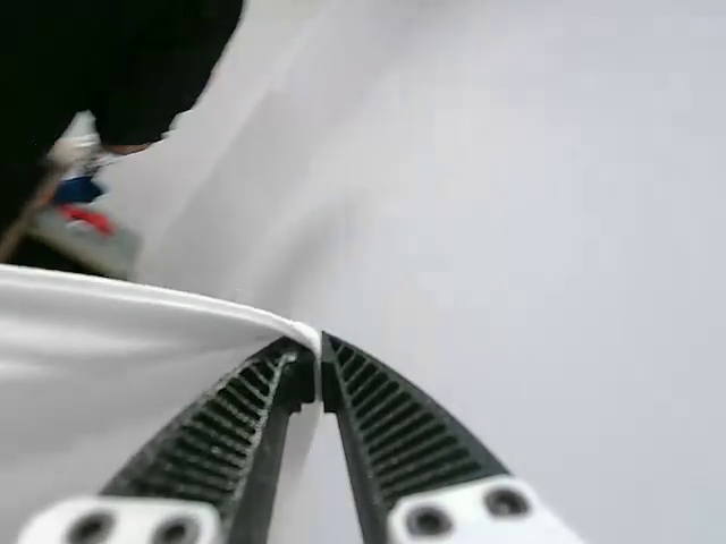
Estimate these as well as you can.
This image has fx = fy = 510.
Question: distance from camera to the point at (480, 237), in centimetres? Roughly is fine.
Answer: 55 centimetres.

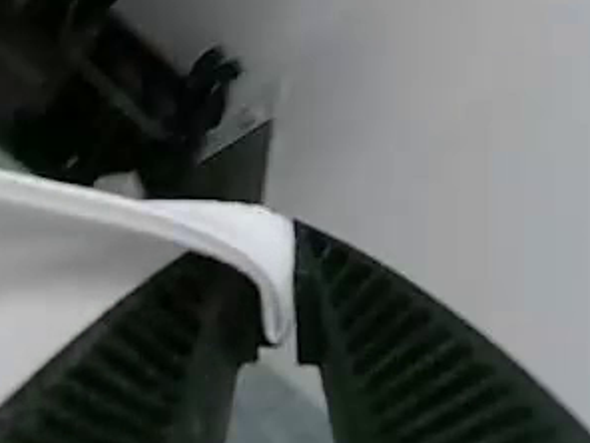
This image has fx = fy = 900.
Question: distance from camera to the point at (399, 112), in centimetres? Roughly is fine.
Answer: 91 centimetres.

